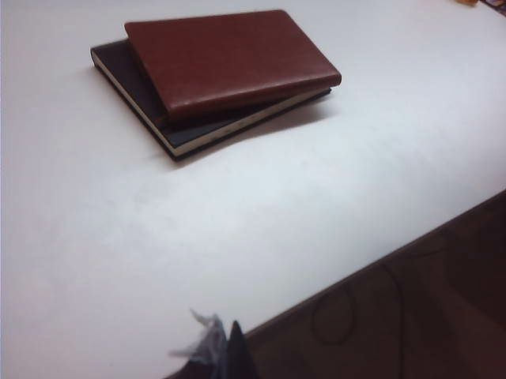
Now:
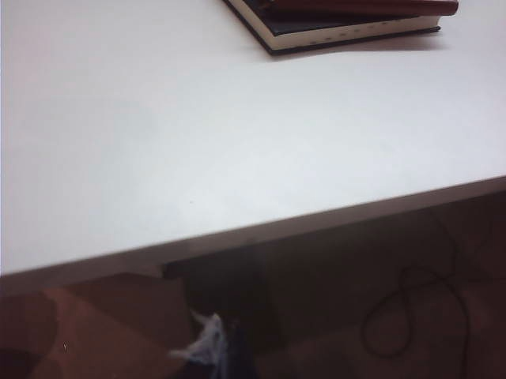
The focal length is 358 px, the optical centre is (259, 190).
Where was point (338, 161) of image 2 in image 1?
[245, 277]
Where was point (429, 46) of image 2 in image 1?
[324, 113]
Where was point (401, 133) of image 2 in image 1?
[299, 229]
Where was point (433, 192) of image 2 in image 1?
[328, 289]
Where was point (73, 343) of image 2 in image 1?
out of view
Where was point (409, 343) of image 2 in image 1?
[354, 326]
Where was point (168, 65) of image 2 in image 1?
[72, 199]
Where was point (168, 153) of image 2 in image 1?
[84, 313]
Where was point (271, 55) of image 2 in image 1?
[175, 161]
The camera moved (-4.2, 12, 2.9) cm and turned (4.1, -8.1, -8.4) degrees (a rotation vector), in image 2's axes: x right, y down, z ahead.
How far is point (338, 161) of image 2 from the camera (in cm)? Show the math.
Match in image 1: (245, 277)
Lens distortion: small
Corrected for the turn = (245, 277) rotated by (-4.1, 8.1, 8.4) degrees = (281, 305)
Disparity in y = 305 − 161 = 144 px
Pixels from centre = 305 − 190 = 115 px
Depth = (focal length × move down − pixels from centre × move ahead) / disparity = (358 × 12 − 115 × 2.9) / 144 = (4296 − 333.5) / 144 = 3962.5 / 144 = 27.5 cm
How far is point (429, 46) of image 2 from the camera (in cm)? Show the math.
Match in image 1: (324, 113)
Lens distortion: small
Corrected for the turn = (324, 113) rotated by (-4.1, 8.1, 8.4) degrees = (386, 151)
Disparity in y = 151 − 46 = 105 px
Pixels from centre = 151 − 190 = -39 px
Depth = (focal length × move down − pixels from centre × move ahead) / disparity = (358 × 12 − (-39) × 2.9) / 105 = (4296 − (-113.1)) / 105 = 4409.1 / 105 = 42.0 cm
